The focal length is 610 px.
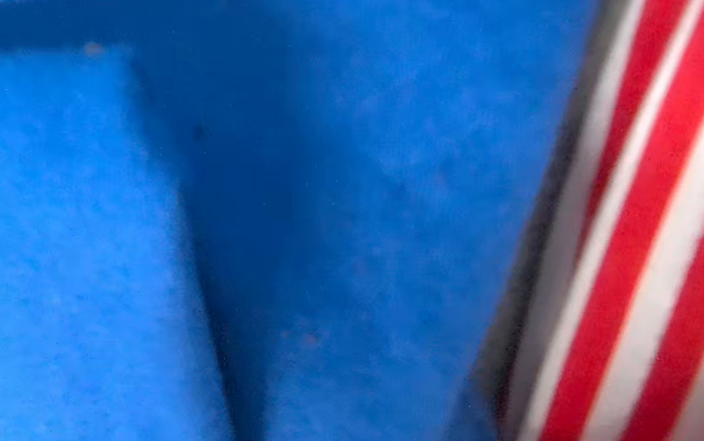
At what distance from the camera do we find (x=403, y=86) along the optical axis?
76 millimetres

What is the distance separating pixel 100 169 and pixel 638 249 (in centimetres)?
6.8

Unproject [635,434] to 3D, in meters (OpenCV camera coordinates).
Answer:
(0.038, 0.028, 0.086)

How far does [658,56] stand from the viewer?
81 millimetres

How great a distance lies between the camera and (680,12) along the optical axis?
0.081 metres

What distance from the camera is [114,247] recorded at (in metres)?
0.076

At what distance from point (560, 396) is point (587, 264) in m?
0.018

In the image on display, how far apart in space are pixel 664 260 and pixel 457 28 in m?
0.037

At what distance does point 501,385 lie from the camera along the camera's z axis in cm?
9.1

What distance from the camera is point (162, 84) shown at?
0.077 meters

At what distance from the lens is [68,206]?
75 mm

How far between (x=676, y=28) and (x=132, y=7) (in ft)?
0.210

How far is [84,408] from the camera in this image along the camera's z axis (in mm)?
82

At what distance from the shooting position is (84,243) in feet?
0.249

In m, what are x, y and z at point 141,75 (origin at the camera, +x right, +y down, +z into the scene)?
(-0.026, -0.016, 0.075)

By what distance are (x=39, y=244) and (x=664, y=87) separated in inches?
3.09

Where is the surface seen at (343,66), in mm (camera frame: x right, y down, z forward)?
(-2, -16, 76)
